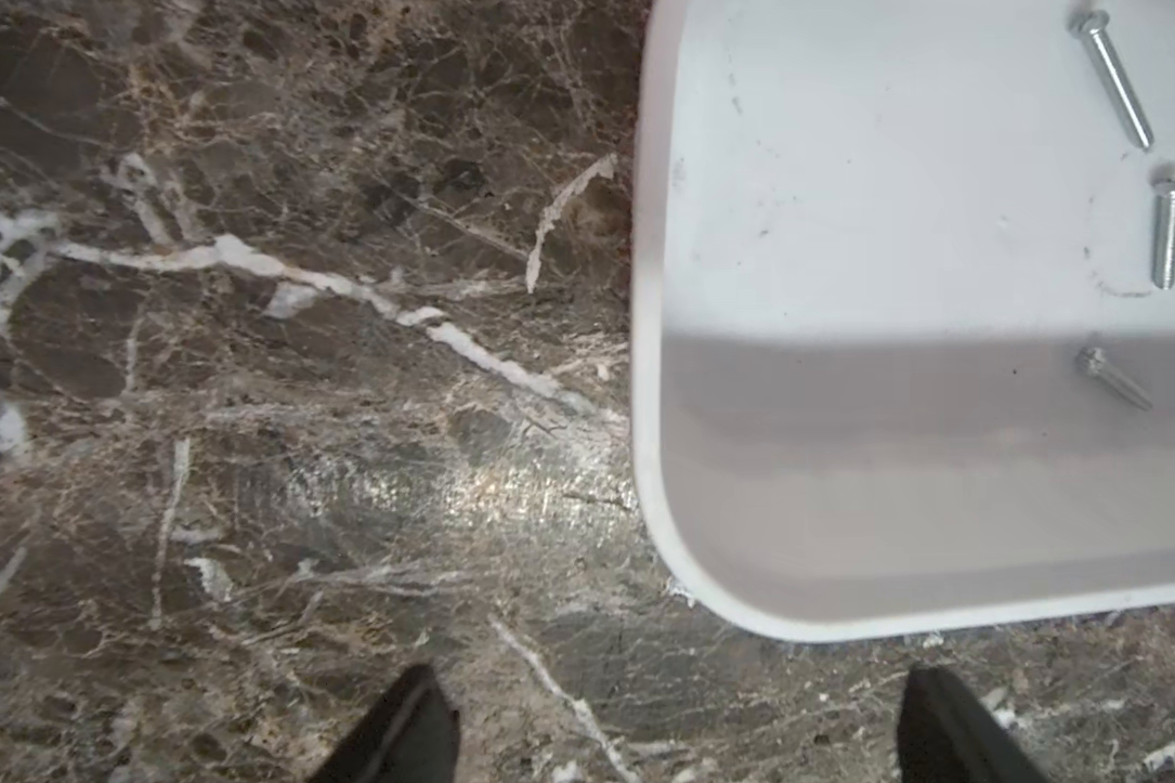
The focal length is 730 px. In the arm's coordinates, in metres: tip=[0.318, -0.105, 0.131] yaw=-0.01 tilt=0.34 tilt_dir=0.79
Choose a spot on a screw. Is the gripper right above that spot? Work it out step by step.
Screw: at (1087, 26)
Spot straight below the gripper: (581, 390)
Gap right in the image ≈ 0.144 m
Gap up in the image ≈ 0.092 m
Image right, in the arm's axes = (cos(yaw), sin(yaw)) = (cos(-0.01), sin(-0.01)) = (1.000, -0.010)
Image up, in the arm's axes = (-sin(yaw), cos(yaw)) = (0.010, 1.000)
Move = gap right * image right + gap up * image up = 0.144 * (1.000, -0.010) + 0.092 * (0.010, 1.000) = (0.145, 0.091) m
Goal = tip + move = (0.318, -0.105) + (0.145, 0.091) = (0.463, -0.014) m
Distance to move = sqrt(0.145^2 + 0.091^2) = 0.171 m
Lined up (within 0.02 m)? 0.171 >= 0.02, so no
